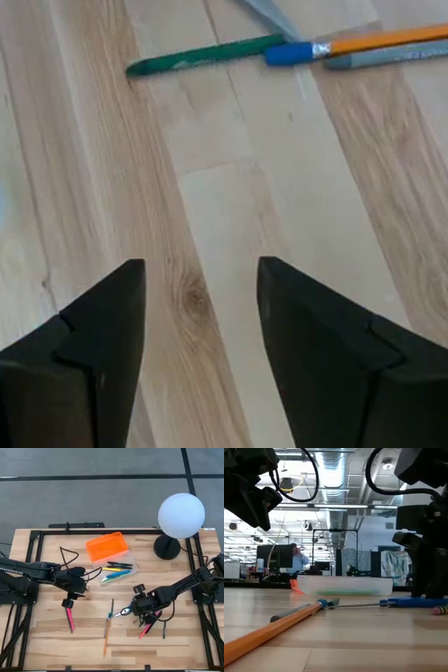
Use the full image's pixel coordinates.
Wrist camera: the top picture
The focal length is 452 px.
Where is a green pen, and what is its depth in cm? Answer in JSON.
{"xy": [202, 55], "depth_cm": 25.3}
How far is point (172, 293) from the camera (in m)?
0.224
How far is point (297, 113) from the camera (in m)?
0.241
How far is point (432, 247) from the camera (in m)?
0.219
